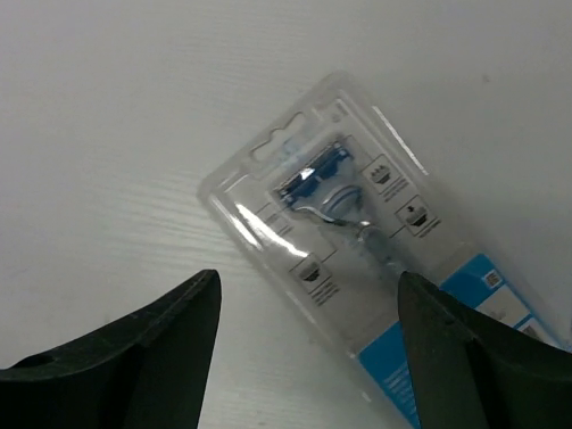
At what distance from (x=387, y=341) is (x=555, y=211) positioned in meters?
0.113

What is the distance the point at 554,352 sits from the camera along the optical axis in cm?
7.6

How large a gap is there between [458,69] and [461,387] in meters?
0.195

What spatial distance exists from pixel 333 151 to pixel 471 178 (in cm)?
7.4

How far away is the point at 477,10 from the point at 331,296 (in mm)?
171

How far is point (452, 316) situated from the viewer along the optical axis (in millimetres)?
96

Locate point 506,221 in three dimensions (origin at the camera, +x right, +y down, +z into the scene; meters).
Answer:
(0.115, 0.004, 0.228)

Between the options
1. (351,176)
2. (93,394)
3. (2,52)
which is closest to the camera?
(93,394)

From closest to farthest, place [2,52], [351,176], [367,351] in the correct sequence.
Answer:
[367,351] → [351,176] → [2,52]

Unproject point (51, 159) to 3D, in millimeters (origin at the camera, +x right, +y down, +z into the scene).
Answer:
(-129, -30, 252)

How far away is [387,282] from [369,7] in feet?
0.486

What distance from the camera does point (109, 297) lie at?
246 millimetres

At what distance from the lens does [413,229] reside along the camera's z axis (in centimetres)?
23.2

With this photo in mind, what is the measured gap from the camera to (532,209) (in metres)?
0.227

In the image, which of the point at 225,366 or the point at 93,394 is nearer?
the point at 93,394

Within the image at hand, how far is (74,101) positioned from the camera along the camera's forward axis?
253mm

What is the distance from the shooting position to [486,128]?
23.1cm

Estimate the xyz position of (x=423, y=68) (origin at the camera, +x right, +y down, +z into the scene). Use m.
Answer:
(0.073, -0.078, 0.235)

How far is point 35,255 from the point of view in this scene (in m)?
0.251

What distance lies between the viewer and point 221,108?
245 mm

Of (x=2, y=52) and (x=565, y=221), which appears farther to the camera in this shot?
(x=2, y=52)

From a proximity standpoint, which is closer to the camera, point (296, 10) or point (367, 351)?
point (367, 351)

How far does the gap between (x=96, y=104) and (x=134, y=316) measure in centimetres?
18.4
